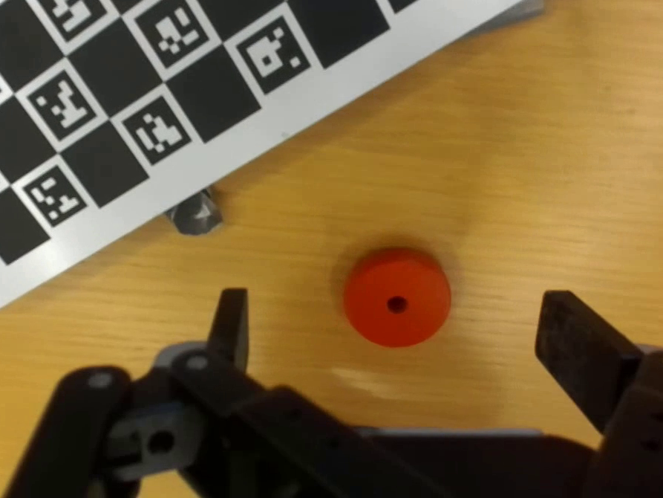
Planning a pinch grasp: is the round orange block located at (398, 293) narrower than the 0.018 metres finger gap? Answer yes or no.
Answer: no
Let me know the depth of the round orange block located at (398, 293). Round it.
Answer: roughly 0.19 metres
